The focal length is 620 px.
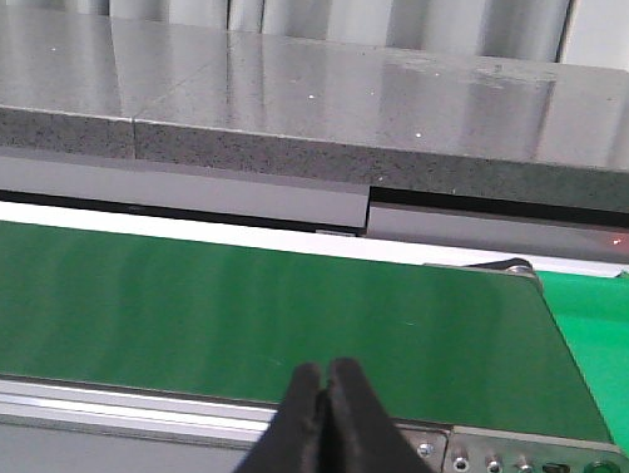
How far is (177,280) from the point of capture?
370 mm

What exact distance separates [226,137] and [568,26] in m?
0.773

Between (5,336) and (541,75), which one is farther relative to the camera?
(541,75)

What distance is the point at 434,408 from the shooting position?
286mm

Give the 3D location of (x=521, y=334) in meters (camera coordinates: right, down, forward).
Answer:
(0.117, 0.055, 0.348)

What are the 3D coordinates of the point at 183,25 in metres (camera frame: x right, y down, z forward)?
(-0.225, -0.362, 1.072)

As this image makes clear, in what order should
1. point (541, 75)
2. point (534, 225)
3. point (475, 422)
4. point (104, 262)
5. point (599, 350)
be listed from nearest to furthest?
point (475, 422), point (104, 262), point (599, 350), point (534, 225), point (541, 75)

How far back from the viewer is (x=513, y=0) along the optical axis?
1075 millimetres

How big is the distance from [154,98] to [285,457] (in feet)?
1.975

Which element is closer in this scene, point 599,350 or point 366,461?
point 366,461

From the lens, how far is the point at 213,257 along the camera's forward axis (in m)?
0.398

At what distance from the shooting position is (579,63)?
1081mm

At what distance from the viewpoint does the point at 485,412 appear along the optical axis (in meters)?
0.286

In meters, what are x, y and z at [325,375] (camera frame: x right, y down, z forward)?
(0.002, 0.026, 0.116)

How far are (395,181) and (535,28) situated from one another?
0.662 meters

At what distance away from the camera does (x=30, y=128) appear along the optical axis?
0.567m

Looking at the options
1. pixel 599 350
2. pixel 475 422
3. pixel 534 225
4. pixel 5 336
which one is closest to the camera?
pixel 475 422

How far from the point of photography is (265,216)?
0.600m

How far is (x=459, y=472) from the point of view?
278 millimetres

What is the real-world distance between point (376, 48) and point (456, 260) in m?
0.582

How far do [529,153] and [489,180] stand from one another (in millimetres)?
50

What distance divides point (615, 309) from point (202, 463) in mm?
350

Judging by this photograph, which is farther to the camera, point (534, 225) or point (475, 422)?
point (534, 225)
